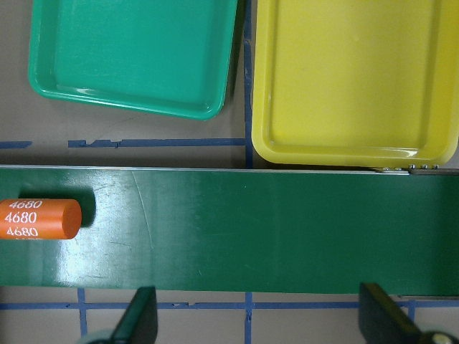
L/R of the orange cylinder w.r.t. gripper = left
forward distance from the jaw tips along the gripper's axis to the orange cylinder = 0.210 m
